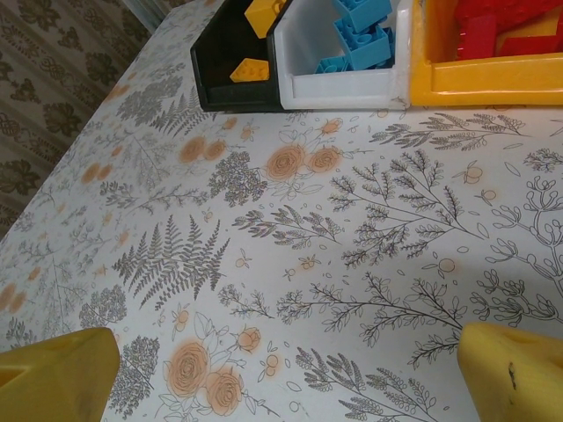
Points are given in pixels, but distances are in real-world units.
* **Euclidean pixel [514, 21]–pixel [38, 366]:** 13 inches
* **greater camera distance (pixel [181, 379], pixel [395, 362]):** pixel [181, 379]
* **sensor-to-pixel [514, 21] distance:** 10 inches
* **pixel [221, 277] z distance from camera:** 12 inches
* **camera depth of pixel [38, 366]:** 3 inches
